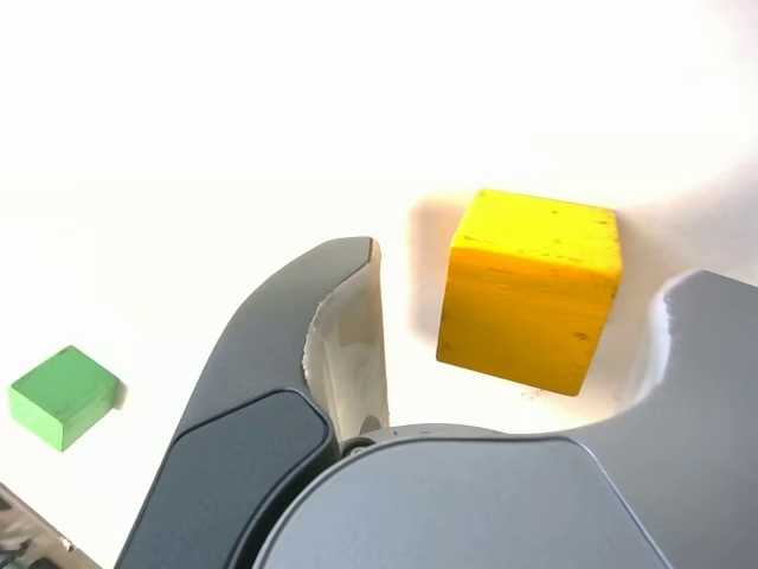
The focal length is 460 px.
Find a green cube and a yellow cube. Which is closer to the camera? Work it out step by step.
Green cube: pixel (64, 396), depth ≈ 27.3 cm
Yellow cube: pixel (530, 289), depth ≈ 11.5 cm
Depths: 11.5 < 27.3
Closer to the camera: yellow cube
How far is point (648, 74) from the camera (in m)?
0.117
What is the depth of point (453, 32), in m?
0.128
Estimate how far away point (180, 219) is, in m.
0.205
